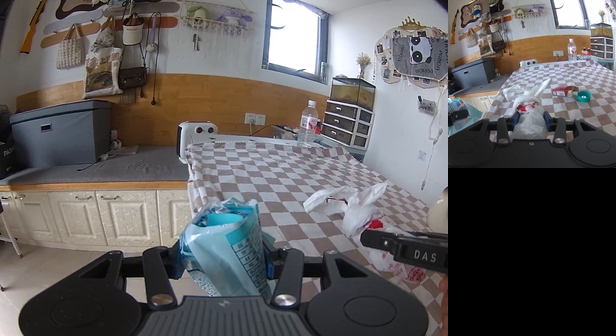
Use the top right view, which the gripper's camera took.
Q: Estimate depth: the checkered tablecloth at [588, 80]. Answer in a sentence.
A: The checkered tablecloth at [588, 80] is at a depth of 0.44 meters.
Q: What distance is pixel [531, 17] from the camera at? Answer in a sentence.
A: In this image, the depth of pixel [531, 17] is roughly 1.31 meters.
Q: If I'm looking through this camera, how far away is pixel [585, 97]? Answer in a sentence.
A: The z-distance from the camera to pixel [585, 97] is 0.30 meters.
